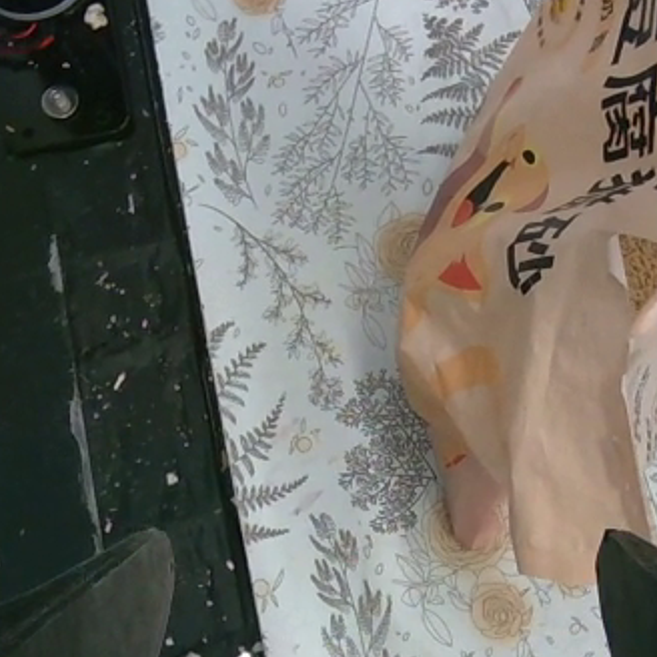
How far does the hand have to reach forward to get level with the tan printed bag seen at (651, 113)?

roughly 14.0cm

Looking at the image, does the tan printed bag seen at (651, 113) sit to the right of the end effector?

yes

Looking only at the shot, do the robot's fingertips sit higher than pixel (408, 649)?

yes

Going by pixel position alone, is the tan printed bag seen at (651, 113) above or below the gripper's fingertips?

above

